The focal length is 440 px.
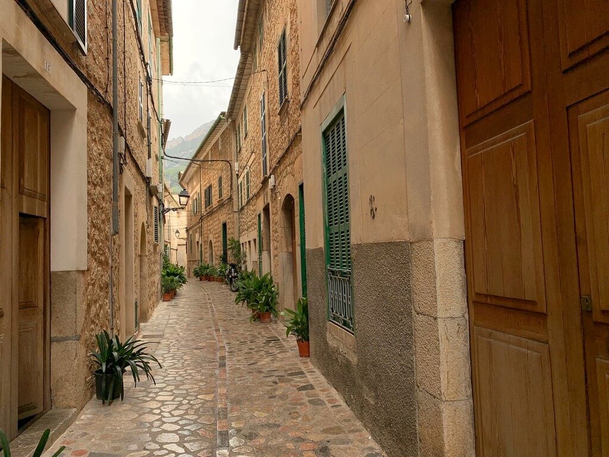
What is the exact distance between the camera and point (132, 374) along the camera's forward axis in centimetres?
588

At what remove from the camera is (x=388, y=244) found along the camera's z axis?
320cm

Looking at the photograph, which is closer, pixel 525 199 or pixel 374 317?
pixel 525 199

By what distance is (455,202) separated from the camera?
255 centimetres

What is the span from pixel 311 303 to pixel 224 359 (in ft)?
5.59

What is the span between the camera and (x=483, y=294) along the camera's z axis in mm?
2379

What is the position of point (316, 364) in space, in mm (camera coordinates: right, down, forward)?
(151, 1764, 5750)

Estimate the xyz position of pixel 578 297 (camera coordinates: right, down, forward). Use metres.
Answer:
(1.10, 0.28, 1.78)

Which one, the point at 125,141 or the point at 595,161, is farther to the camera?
the point at 125,141

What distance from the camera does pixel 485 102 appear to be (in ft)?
7.68

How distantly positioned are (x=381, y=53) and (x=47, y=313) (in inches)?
145

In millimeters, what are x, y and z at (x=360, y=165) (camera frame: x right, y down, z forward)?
(483, -551, 3852)

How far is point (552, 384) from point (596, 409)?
0.70 ft

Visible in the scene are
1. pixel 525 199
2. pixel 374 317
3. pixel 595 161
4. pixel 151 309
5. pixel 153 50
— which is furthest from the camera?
pixel 153 50

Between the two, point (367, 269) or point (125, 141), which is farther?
point (125, 141)

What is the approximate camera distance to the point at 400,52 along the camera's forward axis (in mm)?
2912

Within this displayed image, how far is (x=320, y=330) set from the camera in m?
5.42

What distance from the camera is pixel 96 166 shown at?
200 inches

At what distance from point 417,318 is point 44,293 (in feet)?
11.0

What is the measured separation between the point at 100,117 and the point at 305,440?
4301 millimetres

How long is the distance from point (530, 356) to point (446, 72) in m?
1.63

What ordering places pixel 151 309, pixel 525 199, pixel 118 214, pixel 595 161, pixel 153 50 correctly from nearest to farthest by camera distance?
pixel 595 161 < pixel 525 199 < pixel 118 214 < pixel 151 309 < pixel 153 50

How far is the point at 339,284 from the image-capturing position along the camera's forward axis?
187 inches
